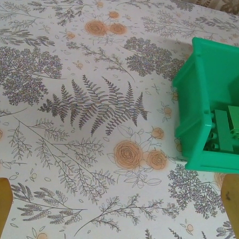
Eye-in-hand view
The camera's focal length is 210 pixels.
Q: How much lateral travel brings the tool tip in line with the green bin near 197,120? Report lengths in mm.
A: right 101
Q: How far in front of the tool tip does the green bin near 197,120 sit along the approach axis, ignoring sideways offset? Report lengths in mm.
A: 154
